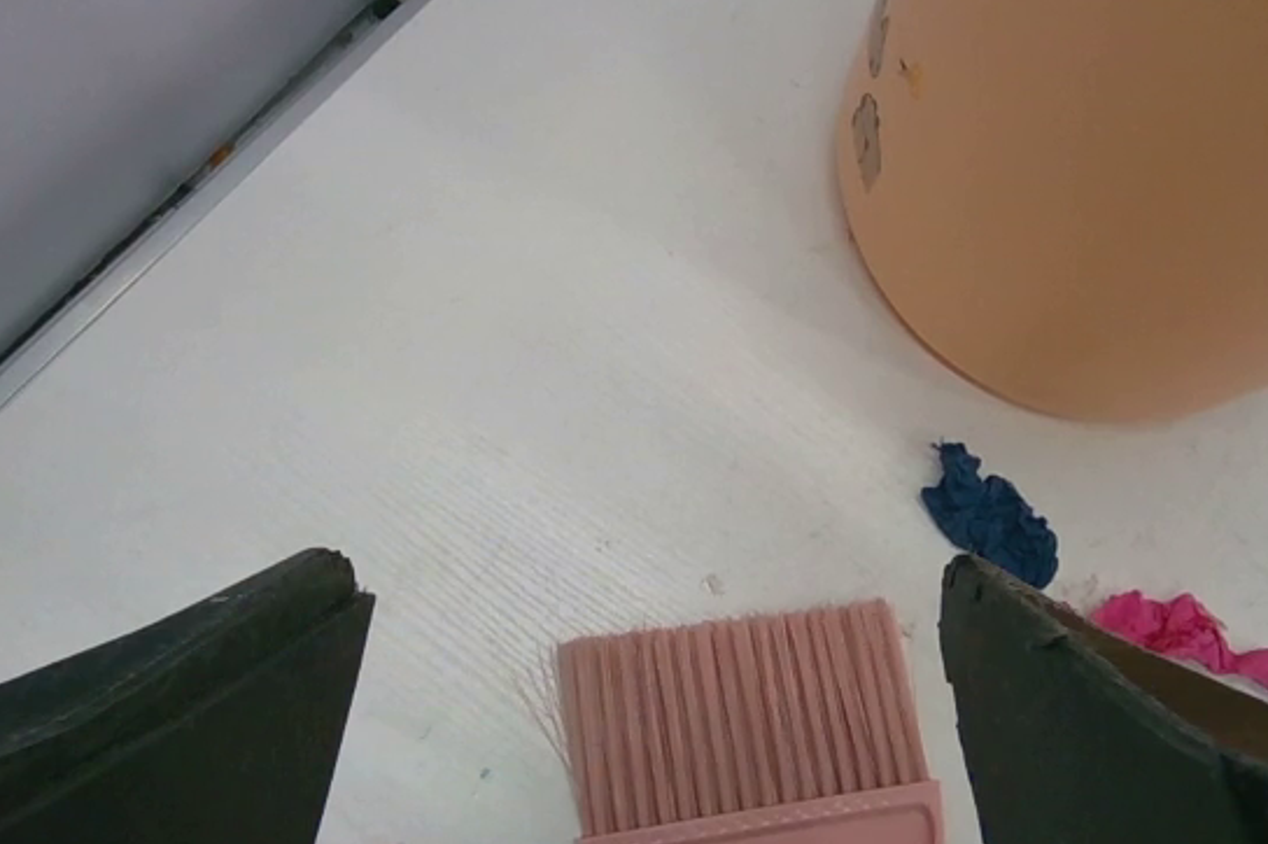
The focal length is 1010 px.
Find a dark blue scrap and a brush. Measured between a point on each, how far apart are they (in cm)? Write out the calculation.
Dark blue scrap: at (991, 525), depth ≈ 36.6 cm
Brush: at (756, 793), depth ≈ 33.6 cm
Offset across the image ≈ 12.4 cm
Depth offset = 36.6 - 33.6 = 3.0 cm
Straight-line distance = √(offset across the image² + depth offset²) = √(12.4² + 3.0²) = 12.8 cm
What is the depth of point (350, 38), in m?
0.416
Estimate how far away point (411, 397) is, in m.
0.358
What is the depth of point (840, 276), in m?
0.400
